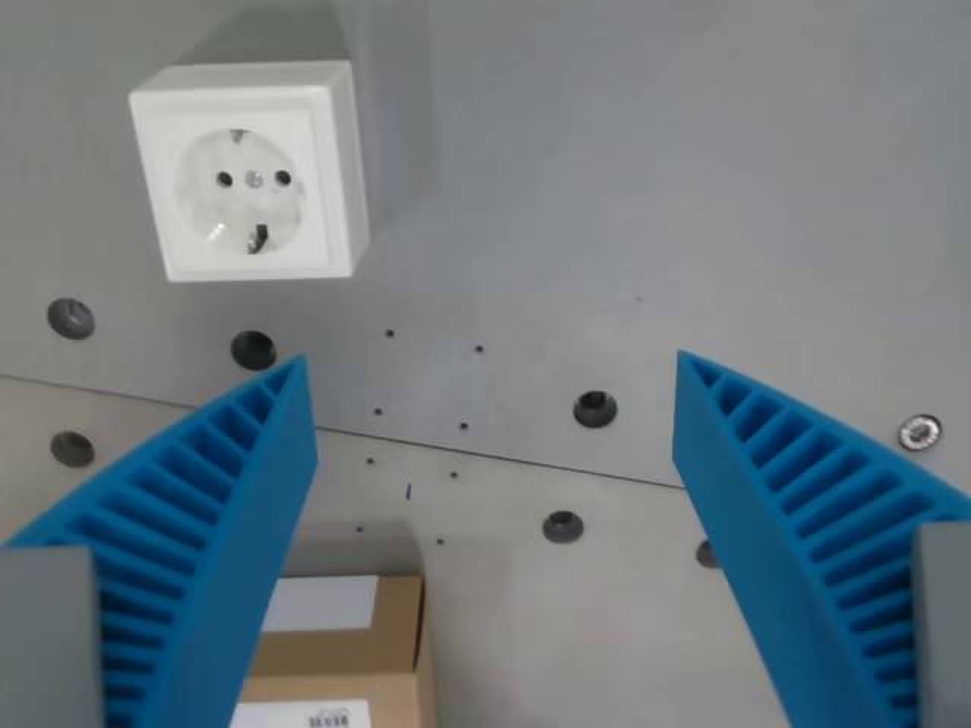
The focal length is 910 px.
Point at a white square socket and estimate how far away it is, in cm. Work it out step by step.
Pixel: (248, 144)
Edge pixels: (245, 63), (253, 278)
Apparent span = sqrt((253 - 245)**2 + (278 - 63)**2) = 215 px
Real span ~ 7.3 cm
Depth = focal length * real span / apparent span = 910 * 7.3 / 215 = 30.9 cm
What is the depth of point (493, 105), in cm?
32.4
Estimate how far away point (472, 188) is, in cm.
33.7
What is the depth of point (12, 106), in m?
0.325
